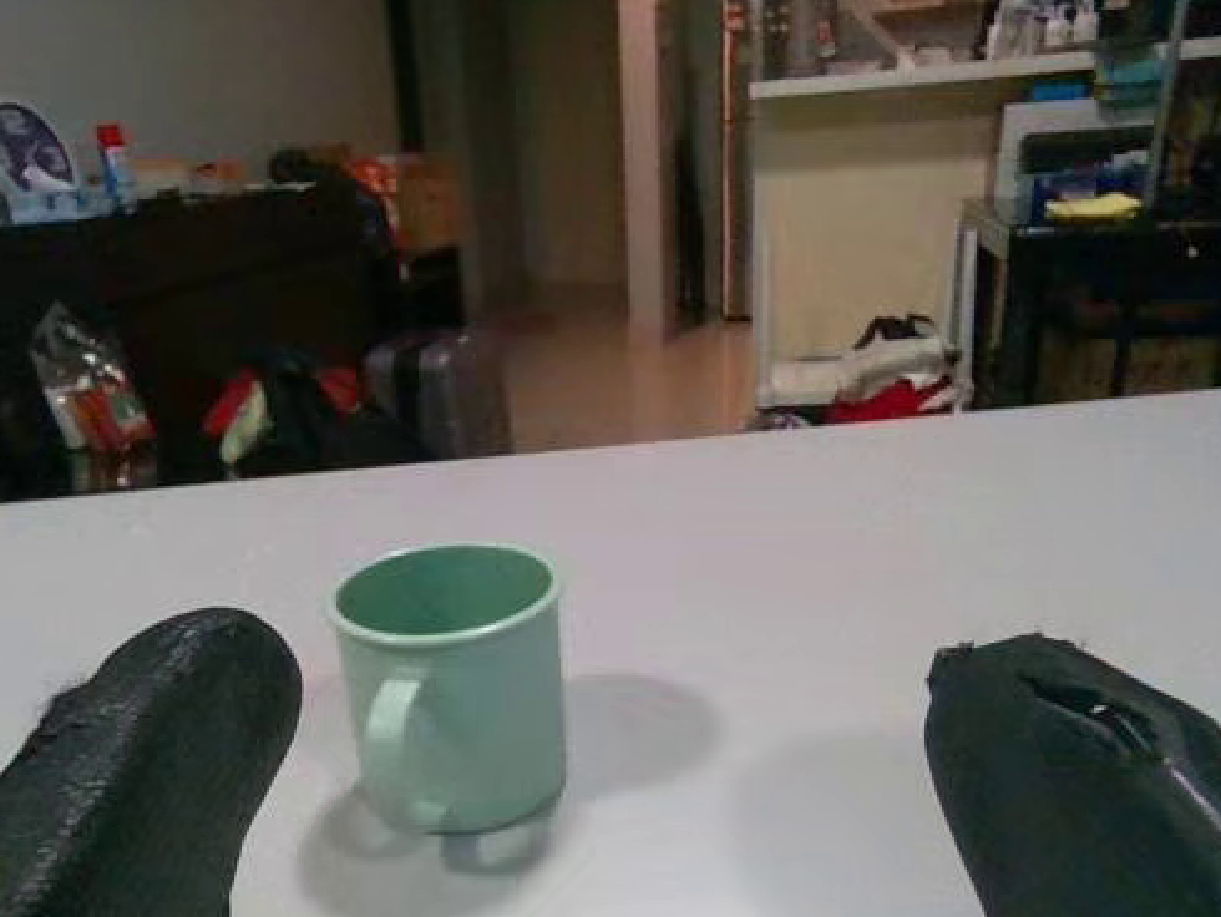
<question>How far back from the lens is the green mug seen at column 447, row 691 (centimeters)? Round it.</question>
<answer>Its depth is about 30 centimeters.</answer>
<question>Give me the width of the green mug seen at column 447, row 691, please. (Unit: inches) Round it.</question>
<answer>3 inches wide.</answer>
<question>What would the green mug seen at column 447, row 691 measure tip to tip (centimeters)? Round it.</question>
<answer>I'd put the green mug seen at column 447, row 691 at 10 centimeters.</answer>
